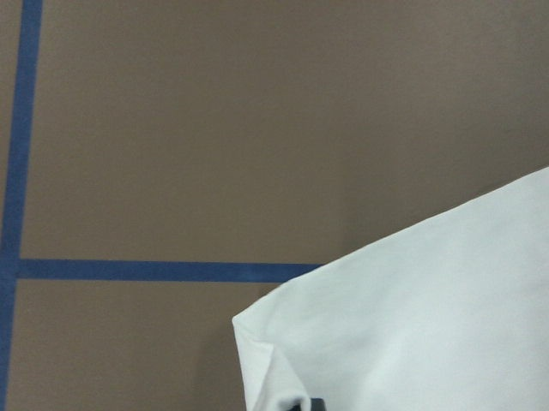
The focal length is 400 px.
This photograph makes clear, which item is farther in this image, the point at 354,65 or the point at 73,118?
the point at 354,65

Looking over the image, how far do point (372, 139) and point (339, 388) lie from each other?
0.13m

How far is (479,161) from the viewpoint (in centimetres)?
22.7

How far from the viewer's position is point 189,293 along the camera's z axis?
197 millimetres

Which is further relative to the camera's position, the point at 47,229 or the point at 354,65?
the point at 354,65

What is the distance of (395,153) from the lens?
221 mm

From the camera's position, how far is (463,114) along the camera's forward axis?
229mm

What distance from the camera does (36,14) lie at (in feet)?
0.67

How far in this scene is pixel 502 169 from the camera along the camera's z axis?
0.747 ft

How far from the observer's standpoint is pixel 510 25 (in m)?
0.24

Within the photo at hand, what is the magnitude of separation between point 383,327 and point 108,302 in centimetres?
13.7

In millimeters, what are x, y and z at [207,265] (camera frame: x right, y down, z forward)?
(-34, 29, 199)

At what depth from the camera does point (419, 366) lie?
0.20 metres

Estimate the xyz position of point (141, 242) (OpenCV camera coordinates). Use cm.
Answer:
(-6.6, 1.7, 19.7)

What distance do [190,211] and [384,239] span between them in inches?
4.03

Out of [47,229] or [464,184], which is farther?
[464,184]

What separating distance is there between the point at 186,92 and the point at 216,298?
109 mm

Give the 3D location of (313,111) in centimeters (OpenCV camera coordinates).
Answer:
(2.1, -5.3, 21.8)

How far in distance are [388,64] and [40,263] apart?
0.692 feet

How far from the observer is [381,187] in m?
0.22

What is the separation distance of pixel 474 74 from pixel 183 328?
216 mm
